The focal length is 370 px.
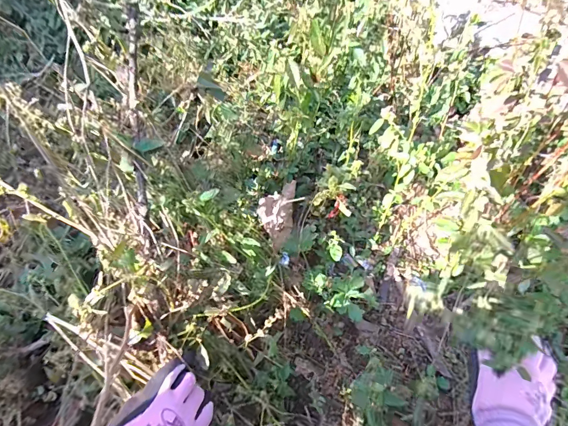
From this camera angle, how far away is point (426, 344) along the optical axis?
573 mm

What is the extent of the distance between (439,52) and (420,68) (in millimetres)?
46

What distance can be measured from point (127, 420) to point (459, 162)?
0.692 m

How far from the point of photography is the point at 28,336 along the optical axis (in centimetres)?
55.2

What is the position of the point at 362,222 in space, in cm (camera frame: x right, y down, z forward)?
(14.5, 1.8, 67.9)

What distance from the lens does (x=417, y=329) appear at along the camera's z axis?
1.931ft

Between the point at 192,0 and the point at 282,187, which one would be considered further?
the point at 192,0

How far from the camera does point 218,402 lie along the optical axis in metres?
0.446

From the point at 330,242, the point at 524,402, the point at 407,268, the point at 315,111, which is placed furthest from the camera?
the point at 315,111

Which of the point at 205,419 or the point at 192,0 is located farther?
the point at 192,0

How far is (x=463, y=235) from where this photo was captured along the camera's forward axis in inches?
26.30

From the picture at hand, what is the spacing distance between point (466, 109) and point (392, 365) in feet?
1.693

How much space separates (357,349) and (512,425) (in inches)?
9.69

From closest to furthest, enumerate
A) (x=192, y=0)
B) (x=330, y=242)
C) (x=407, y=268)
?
(x=330, y=242) → (x=407, y=268) → (x=192, y=0)

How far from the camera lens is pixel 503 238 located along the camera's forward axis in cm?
64.6

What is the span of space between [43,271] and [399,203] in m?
0.594

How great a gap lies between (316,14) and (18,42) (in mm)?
673

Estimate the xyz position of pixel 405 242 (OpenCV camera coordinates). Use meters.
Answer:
(0.220, 0.053, 0.661)

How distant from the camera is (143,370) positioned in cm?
39.8

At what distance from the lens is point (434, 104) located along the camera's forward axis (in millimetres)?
764

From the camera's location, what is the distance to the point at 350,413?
52.2 centimetres

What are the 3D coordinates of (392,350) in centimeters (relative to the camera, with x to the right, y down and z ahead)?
(16.9, 21.4, 57.1)
